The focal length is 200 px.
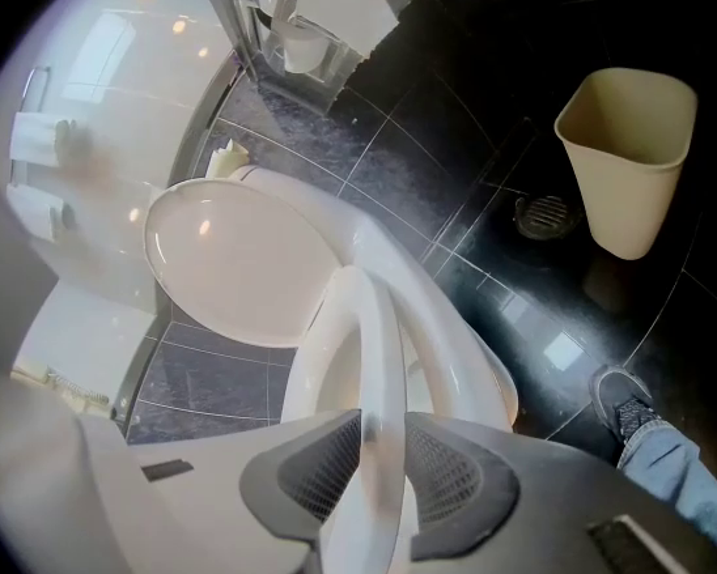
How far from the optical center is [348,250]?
0.410m

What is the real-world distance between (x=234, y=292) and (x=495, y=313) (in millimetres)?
676

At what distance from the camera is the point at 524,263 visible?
0.447 m

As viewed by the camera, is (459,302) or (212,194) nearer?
(212,194)

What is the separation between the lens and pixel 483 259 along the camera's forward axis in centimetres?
56.3

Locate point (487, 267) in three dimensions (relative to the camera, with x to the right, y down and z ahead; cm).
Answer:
(40.0, -7.1, 54.5)

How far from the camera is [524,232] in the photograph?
46.6cm

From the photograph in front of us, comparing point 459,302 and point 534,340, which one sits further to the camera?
point 459,302

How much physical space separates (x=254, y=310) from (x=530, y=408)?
2.332 ft

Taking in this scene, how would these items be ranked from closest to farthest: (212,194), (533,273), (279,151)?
(212,194), (533,273), (279,151)

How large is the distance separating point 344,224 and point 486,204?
532 mm

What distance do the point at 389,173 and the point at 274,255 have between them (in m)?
0.440

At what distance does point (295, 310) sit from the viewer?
1.443 ft

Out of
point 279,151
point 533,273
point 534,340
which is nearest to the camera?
point 534,340

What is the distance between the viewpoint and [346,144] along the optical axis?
51.5cm

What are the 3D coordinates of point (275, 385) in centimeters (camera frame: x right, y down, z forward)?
(-31.6, 35.4, 65.9)

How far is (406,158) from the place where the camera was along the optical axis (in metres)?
0.569

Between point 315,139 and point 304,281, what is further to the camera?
point 315,139

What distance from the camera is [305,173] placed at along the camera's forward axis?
1.746ft

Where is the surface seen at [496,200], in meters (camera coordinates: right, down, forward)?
(0.464, -0.314, 0.569)

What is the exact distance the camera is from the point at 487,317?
0.501 meters

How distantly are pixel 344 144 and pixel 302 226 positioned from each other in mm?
336

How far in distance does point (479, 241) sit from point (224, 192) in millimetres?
704
